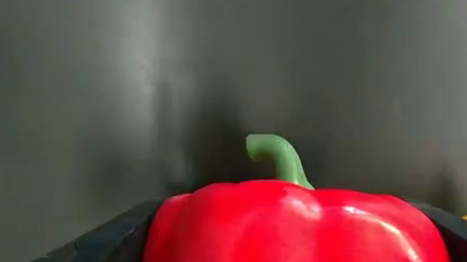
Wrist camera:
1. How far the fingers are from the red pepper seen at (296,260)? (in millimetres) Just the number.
43
